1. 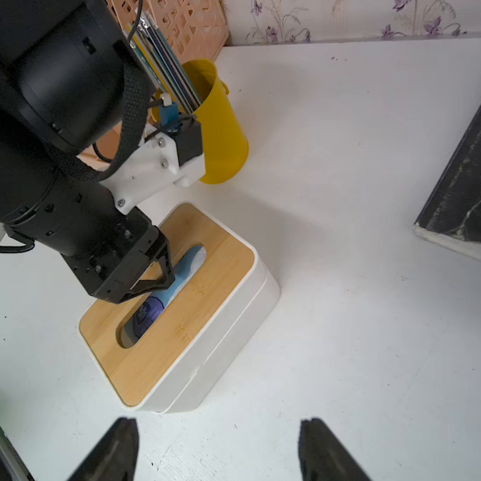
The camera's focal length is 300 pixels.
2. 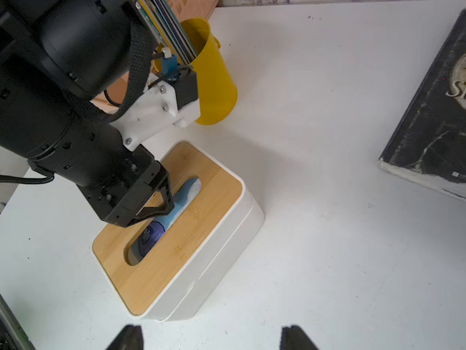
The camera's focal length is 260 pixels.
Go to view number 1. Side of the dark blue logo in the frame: left.
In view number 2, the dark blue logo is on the left.
